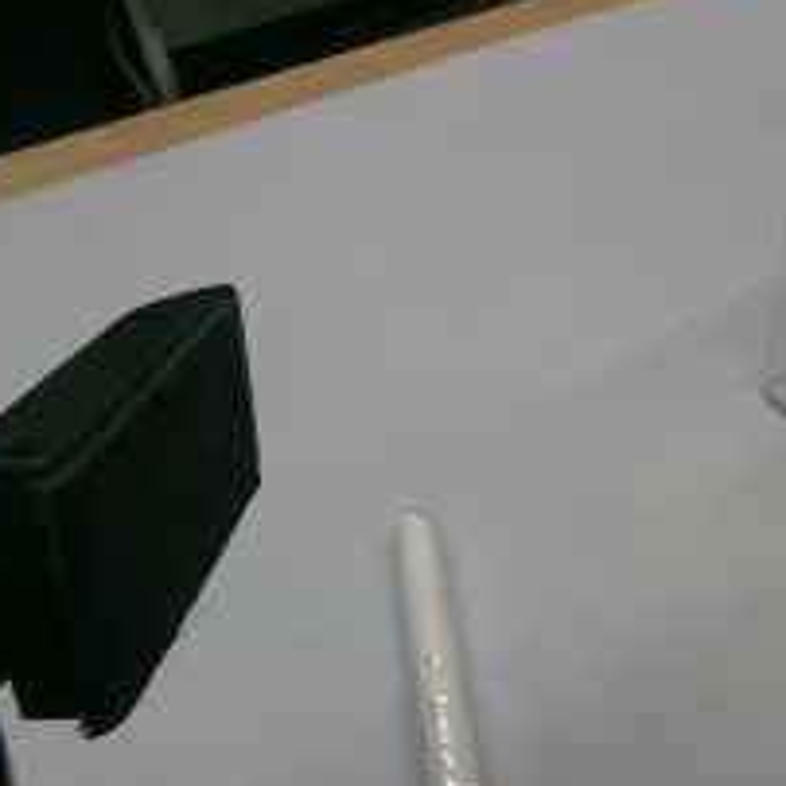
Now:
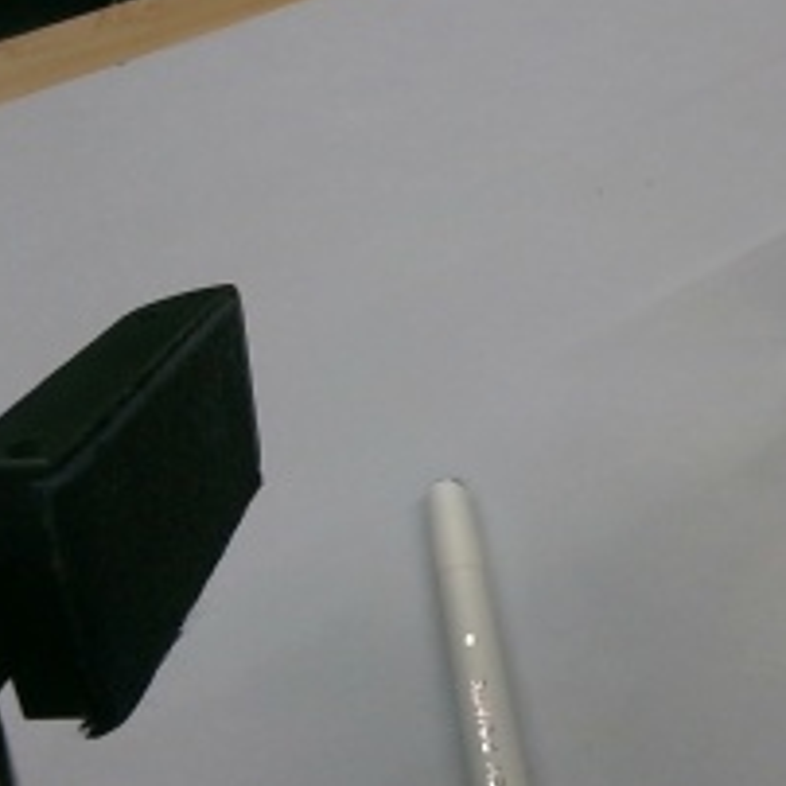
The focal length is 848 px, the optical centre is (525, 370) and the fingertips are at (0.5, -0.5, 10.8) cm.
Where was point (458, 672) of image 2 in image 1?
[420, 692]
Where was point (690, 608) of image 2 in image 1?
[655, 631]
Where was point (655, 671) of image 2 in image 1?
[619, 691]
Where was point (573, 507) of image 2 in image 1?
[540, 539]
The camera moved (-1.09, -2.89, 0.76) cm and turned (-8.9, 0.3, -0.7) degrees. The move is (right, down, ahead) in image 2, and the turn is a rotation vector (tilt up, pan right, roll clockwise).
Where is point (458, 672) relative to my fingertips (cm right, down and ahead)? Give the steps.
Same point in image 1: (420, 692)
Lens distortion: small
Without the rotation = (420, 692) rotated by (8.9, -0.3, 0.7) degrees = (417, 547)
Shift in y = 547 - 672 = -125 px
Pixels from centre = 547 - 370 = 177 px
Depth = (focal length × move down - pixels from centre × move ahead) / shift = (848 × (-2.89) - 177 × 0.76) / (-125) = (-2450.72 - 134.52) / (-125) = -2585.24 / (-125) = 20.7 cm
Right of the camera = (x - centre x) × depth / focal length = (458 - 525) × 20.7 / 848 = -1.6 cm
Down from the camera = (y - centre y) × depth / focal length = (672 - 370) × 20.7 / 848 = 7.4 cm
From the fingertips = (right, down, depth) - fingertips = (-1.6, 7.4, 20.7) - (0.5, -0.5, 10.8) = (-2.1, 7.9, 9.9) cm
Is that point where the fingertips would close? no
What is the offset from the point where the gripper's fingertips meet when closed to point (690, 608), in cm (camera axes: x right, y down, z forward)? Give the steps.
Same point in image 1: (655, 631)
Lens distortion: small
Without the rotation = (655, 631) rotated by (8.9, -0.3, 0.7) degrees = (644, 494)
Shift in y = 494 - 608 = -114 px
Pixels from centre = 494 - 370 = 124 px
Depth = (focal length × move down - pixels from centre × move ahead) / shift = (848 × (-2.89) - 124 × 0.76) / (-114) = (-2450.72 - 94.24) / (-114) = -2544.96 / (-114) = 22.3 cm
Right of the camera = (x - centre x) × depth / focal length = (690 - 525) × 22.3 / 848 = 4.3 cm
Down from the camera = (y - centre y) × depth / focal length = (608 - 370) × 22.3 / 848 = 6.3 cm
From the fingertips = (right, down, depth) - fingertips = (4.3, 6.3, 22.3) - (0.5, -0.5, 10.8) = (3.8, 6.8, 11.5) cm
Is that point where the fingertips would close? no
